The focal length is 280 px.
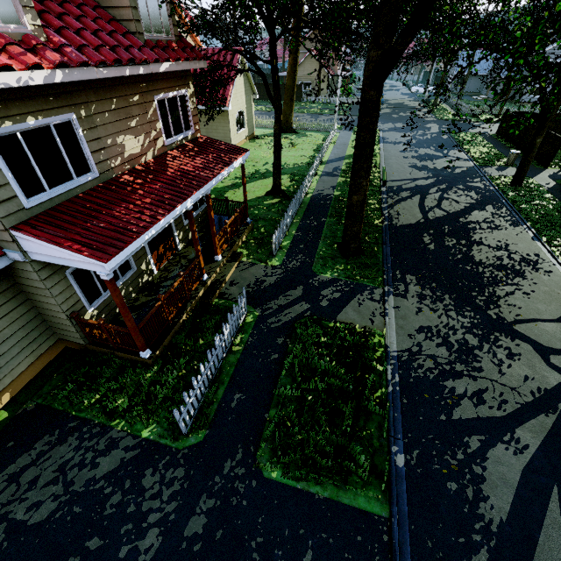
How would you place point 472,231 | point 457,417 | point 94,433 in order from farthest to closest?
point 472,231 → point 457,417 → point 94,433

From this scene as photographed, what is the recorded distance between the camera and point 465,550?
16.3 feet

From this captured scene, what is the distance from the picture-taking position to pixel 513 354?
8.15 meters

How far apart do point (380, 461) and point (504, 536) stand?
2264 mm

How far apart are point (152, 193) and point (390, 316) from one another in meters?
8.11

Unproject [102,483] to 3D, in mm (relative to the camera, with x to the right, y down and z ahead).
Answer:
(-3498, 3999, 5527)

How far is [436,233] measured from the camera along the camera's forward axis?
532 inches

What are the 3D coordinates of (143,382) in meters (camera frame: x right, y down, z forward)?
(-3.40, 2.53, 6.95)

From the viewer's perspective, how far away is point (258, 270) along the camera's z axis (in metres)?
10.9

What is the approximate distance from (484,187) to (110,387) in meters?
22.5

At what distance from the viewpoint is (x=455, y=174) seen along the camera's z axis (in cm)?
1991

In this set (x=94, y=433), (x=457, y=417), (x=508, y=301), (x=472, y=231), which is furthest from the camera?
(x=472, y=231)

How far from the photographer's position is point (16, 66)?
15.5ft

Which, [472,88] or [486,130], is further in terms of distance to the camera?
[472,88]

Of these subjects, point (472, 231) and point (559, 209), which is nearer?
point (472, 231)

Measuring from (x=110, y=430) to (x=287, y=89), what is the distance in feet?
97.8

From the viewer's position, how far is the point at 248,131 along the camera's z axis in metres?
25.8

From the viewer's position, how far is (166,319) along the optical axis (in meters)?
7.99

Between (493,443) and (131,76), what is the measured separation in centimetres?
1281

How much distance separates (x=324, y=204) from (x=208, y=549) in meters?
14.5

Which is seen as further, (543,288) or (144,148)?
(543,288)

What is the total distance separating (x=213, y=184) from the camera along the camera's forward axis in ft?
29.1

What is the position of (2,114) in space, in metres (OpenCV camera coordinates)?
(-4.99, -2.98, 5.03)
